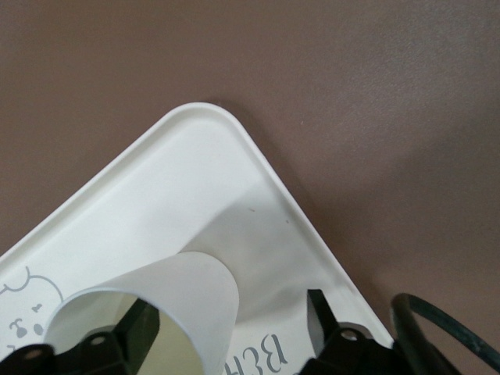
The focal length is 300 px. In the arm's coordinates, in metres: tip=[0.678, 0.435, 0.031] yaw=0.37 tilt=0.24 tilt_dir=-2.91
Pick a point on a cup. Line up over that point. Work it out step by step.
Cup: at (169, 301)
Spot straight below the gripper: (231, 298)
Gap right in the picture ≈ -0.014 m
Gap up in the picture ≈ 0.017 m
Picture right, in the arm's axes = (cos(yaw), sin(yaw)) = (cos(0.37), sin(0.37)) = (0.932, 0.362)
Picture up, in the arm's axes = (-sin(yaw), cos(yaw)) = (-0.362, 0.932)
Move = gap right · picture right + gap up · picture up = -0.014 · (0.932, 0.362) + 0.017 · (-0.362, 0.932) = (-0.019, 0.011) m
Target = tip + move = (0.678, 0.435) + (-0.019, 0.011) = (0.659, 0.446) m
Length of the move = √((-0.019)² + 0.011²) = 0.022 m
Lined up before moving (within 0.02 m)? 0.022 ≥ 0.02, so no
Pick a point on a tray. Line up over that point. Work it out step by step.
Tray: at (180, 180)
Spot straight below the gripper: (231, 298)
Gap right in the picture ≈ -0.041 m
Gap up in the picture ≈ 0.062 m
Picture right, in the arm's axes = (cos(yaw), sin(yaw)) = (cos(0.37), sin(0.37)) = (0.932, 0.362)
Picture up, in the arm's axes = (-sin(yaw), cos(yaw)) = (-0.362, 0.932)
Move = gap right · picture right + gap up · picture up = -0.041 · (0.932, 0.362) + 0.062 · (-0.362, 0.932) = (-0.061, 0.043) m
Target = tip + move = (0.678, 0.435) + (-0.061, 0.043) = (0.617, 0.478) m
Length of the move = √((-0.061)² + 0.043²) = 0.075 m
Lined up before moving (within 0.02 m)? 0.075 ≥ 0.02, so no
